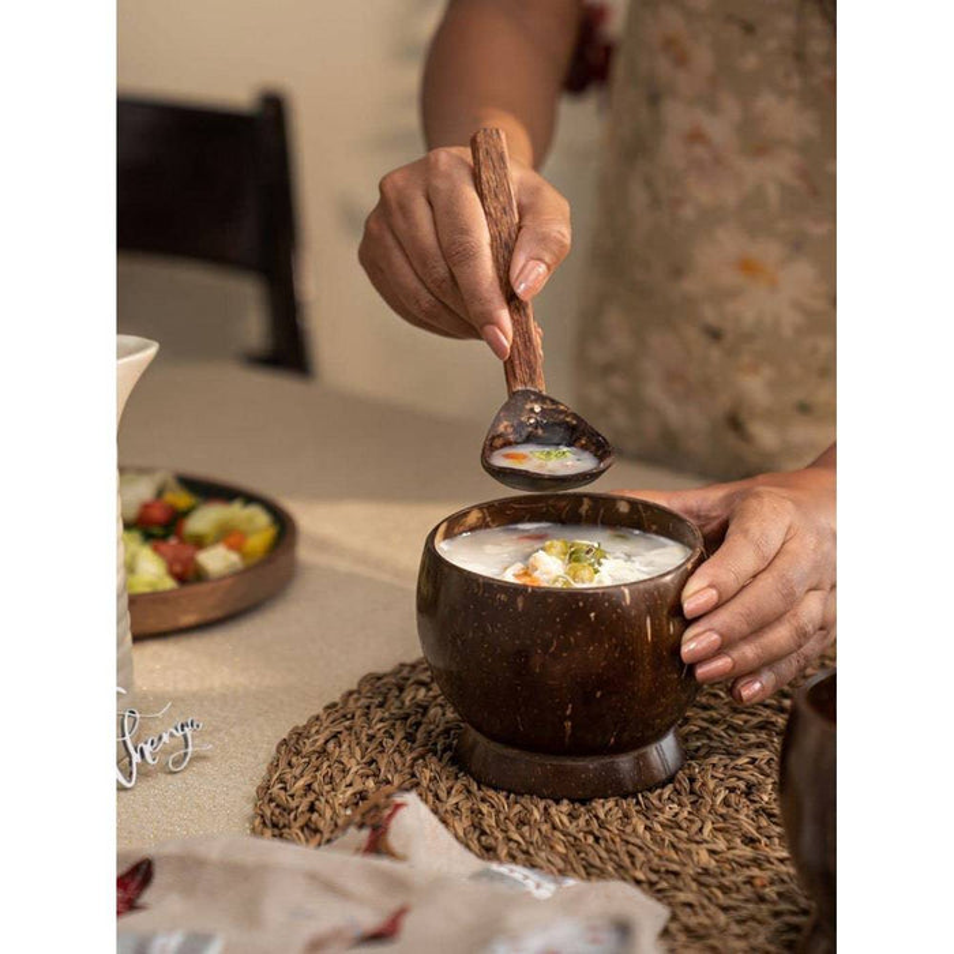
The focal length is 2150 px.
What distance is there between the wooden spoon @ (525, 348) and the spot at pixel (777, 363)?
Just about 49.3 centimetres.
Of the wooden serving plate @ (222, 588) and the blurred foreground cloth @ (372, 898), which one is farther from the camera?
The wooden serving plate is the more distant one.
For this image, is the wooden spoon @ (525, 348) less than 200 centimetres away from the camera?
Yep
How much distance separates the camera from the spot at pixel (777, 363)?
Its depth is about 148.7 centimetres.
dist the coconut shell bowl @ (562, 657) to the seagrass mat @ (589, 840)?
I'd say 7.9 centimetres.
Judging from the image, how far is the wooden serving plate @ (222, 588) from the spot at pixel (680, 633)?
I get 31.2 centimetres.
